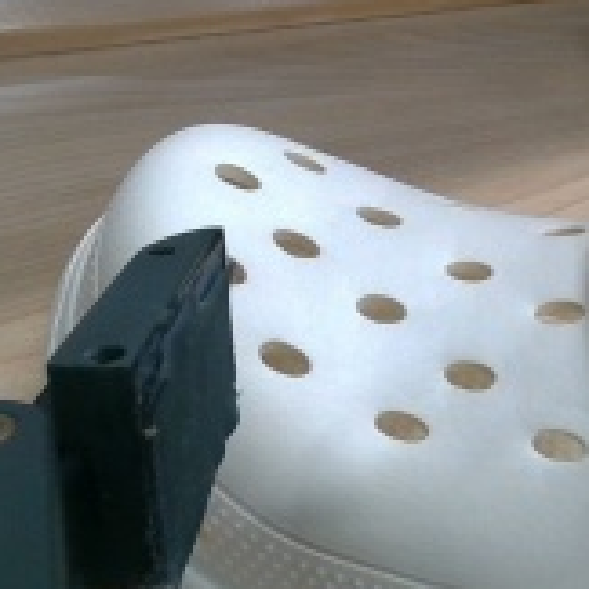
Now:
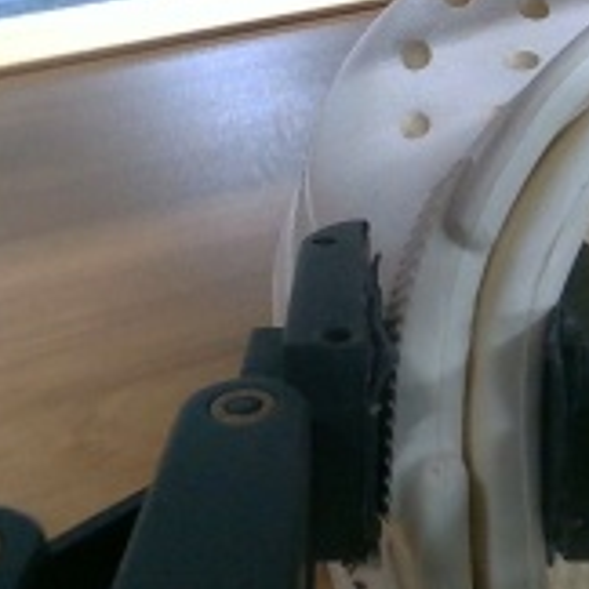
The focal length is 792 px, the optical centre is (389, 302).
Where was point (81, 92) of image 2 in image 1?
out of view
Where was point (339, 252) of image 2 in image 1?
on the gripper
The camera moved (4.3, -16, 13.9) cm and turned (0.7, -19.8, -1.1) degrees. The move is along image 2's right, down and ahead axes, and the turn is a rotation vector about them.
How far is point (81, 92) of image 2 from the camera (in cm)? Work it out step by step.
Same point in image 1: out of view, so can't triangulate
Depth by eye ≈ 26.9 cm
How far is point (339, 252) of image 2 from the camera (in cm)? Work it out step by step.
Same point in image 1: it moves with the camera, so can't triangulate
Depth by eye ≈ 10.0 cm
